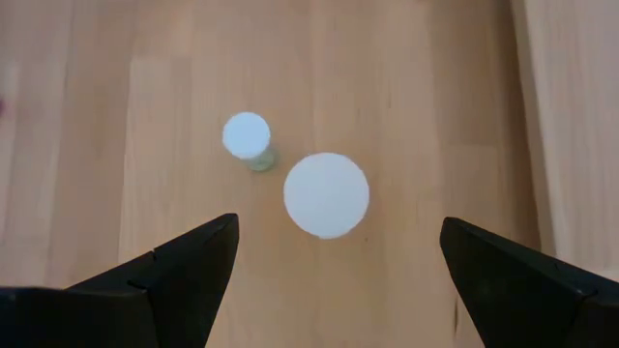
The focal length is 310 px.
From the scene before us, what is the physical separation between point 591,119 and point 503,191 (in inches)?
2.75

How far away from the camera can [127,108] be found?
236 millimetres

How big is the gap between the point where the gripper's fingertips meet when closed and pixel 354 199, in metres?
0.059

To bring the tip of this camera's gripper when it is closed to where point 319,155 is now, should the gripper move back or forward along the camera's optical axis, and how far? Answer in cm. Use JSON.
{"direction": "forward", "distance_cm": 6.1}

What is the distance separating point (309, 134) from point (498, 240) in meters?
0.170

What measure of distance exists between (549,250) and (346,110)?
0.163 m

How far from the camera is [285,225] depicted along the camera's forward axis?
228mm

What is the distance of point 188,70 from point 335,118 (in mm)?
120

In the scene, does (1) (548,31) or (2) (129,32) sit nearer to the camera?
(1) (548,31)

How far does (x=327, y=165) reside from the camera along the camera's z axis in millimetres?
169

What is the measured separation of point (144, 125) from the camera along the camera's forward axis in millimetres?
235

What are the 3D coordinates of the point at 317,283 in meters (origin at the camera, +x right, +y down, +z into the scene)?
(0.004, 0.076, 0.223)

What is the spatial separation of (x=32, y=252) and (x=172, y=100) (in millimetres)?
147

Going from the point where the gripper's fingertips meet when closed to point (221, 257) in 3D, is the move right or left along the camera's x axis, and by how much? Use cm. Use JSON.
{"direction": "left", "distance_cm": 3.7}

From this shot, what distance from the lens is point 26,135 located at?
0.756ft

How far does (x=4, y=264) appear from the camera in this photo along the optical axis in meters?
0.218

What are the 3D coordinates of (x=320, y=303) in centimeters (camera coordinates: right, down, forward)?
(0.6, 8.9, 22.2)

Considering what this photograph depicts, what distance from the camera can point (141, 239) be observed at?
0.224 m

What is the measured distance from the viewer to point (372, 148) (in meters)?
0.238

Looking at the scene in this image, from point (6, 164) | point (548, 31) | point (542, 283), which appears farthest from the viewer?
point (6, 164)

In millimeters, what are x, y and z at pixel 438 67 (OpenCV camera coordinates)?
(101, -88, 248)

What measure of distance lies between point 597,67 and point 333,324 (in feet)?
0.810

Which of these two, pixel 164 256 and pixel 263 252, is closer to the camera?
pixel 164 256

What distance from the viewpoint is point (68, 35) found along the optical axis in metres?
0.242

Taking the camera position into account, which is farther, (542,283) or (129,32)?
(129,32)

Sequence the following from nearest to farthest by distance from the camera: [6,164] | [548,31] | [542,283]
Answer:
1. [542,283]
2. [548,31]
3. [6,164]

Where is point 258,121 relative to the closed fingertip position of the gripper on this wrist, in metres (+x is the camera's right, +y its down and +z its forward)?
(-0.040, -0.050, 0.067)
